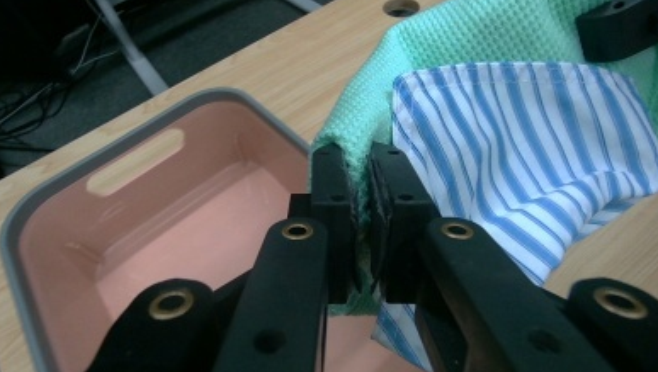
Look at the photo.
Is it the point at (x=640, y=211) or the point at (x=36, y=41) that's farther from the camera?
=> The point at (x=36, y=41)
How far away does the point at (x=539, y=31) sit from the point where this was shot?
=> 0.128 metres
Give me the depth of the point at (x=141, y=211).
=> 0.320 metres
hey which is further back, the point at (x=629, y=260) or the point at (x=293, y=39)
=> The point at (x=293, y=39)
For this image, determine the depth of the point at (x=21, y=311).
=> 0.204 metres
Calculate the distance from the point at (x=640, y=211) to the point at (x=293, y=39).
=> 0.410 metres
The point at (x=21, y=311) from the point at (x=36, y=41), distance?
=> 1.414 metres
